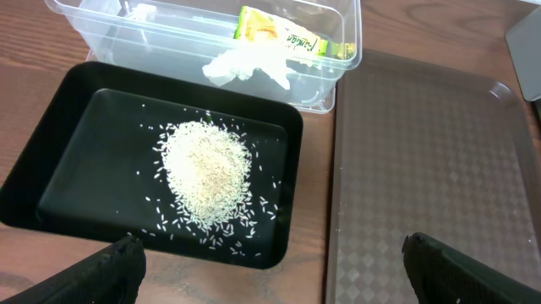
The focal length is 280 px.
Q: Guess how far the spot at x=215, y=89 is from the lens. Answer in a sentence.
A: That's 324 millimeters.
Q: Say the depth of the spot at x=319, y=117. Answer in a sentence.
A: The depth is 378 millimeters.
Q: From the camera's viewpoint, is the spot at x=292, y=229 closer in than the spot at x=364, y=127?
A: yep
